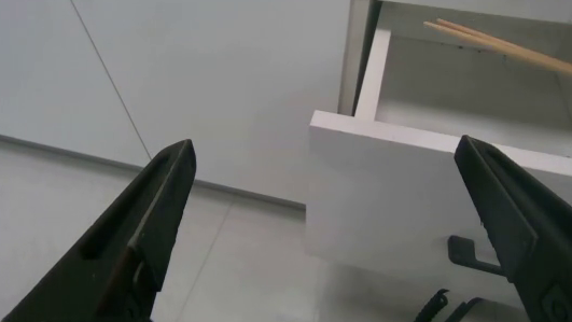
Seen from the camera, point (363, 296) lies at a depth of six hundred thirty-eight millimetres.
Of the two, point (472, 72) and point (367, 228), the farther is point (472, 72).
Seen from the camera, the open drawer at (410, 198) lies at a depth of two hundred seventy-four millimetres.
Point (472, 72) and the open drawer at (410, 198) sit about three hundred eighty-six millimetres from each other.
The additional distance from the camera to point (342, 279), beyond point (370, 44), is two hundred twenty-five millimetres.
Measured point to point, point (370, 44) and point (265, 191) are three hundred twenty-nine millimetres apart.
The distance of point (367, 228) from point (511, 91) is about three hundred eighty-three millimetres.
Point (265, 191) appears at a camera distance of six hundred fifty-three millimetres.
